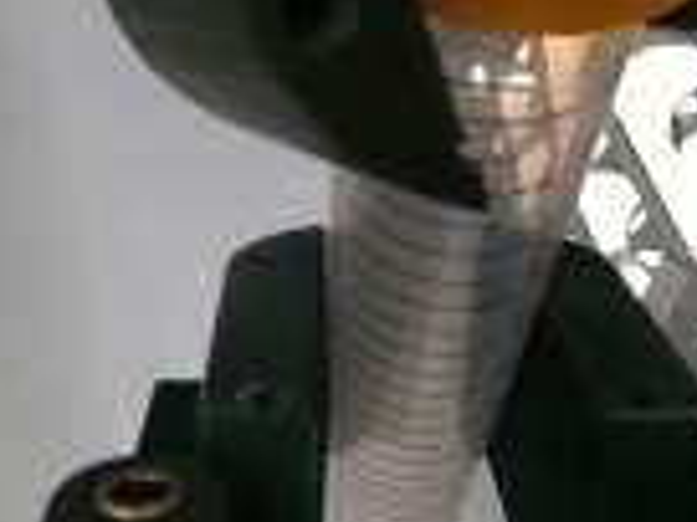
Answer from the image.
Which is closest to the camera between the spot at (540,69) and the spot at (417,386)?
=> the spot at (540,69)
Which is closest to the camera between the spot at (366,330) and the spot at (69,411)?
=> the spot at (366,330)
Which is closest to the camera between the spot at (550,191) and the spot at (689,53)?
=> the spot at (550,191)
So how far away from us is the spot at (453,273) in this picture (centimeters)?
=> roughly 7.3 cm
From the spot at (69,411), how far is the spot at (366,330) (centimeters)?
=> roughly 15.4 cm
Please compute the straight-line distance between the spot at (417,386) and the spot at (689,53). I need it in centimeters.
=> roughly 10.4 cm
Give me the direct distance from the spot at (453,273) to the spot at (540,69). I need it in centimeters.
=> roughly 1.9 cm
